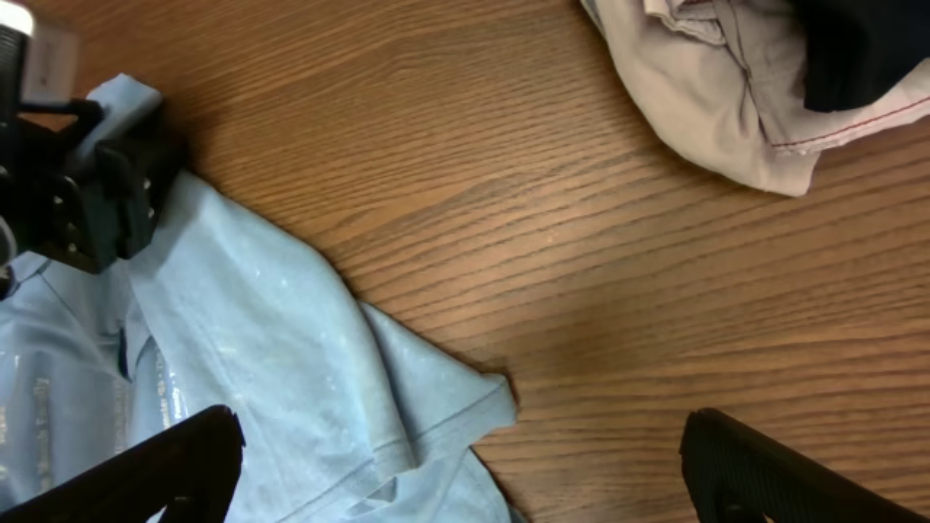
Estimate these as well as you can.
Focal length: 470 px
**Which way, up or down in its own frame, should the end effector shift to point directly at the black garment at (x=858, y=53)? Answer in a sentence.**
In gripper coordinates, pointing straight at the black garment at (x=858, y=53) requires the gripper to move up.

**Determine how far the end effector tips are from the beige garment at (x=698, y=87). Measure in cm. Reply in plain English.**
Distance from the fingertips to the beige garment at (x=698, y=87): 19.8 centimetres.

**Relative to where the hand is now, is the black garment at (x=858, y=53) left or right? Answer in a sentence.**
Horizontally, the black garment at (x=858, y=53) is offset from the gripper to the right.

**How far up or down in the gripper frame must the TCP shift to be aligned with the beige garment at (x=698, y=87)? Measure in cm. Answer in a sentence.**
In the gripper's own frame, the vertical correction needed to align with the beige garment at (x=698, y=87) is 5.4 centimetres up.

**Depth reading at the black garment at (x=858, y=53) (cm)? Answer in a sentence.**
From the viewpoint of this photo, the black garment at (x=858, y=53) is 15.7 centimetres away.

